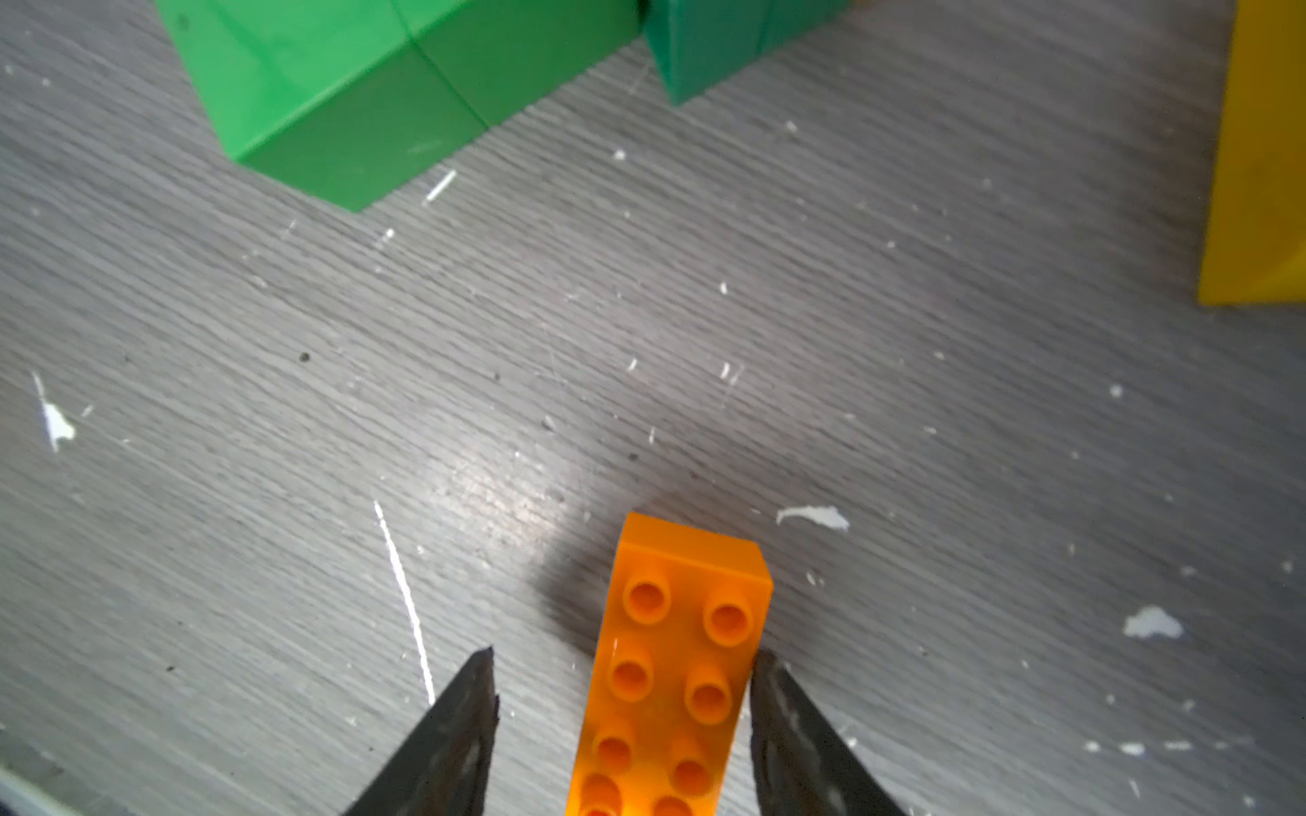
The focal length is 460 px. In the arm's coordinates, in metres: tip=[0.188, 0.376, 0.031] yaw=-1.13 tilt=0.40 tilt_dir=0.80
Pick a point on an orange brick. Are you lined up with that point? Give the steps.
Orange brick: pixel (679, 672)
Where the gripper would land: (633, 672)
Error right in the picture ~ 0.011 m
Error up in the picture ~ 0.009 m
Picture right, in the arm's axes = (cos(yaw), sin(yaw)) = (cos(-1.13), sin(-1.13)) = (0.427, -0.904)
Picture up, in the arm's axes = (-sin(yaw), cos(yaw)) = (0.904, 0.427)
Move = error right * picture right + error up * picture up = 0.011 * (0.427, -0.904) + 0.009 * (0.904, 0.427) = (0.013, -0.006) m
Target = tip + move = (0.188, 0.376) + (0.013, -0.006) = (0.201, 0.370) m
Distance to move = sqrt(0.013**2 + (-0.006)**2) = 0.014 m
Lined up (within 0.02 m)? 0.014 < 0.02, so yes
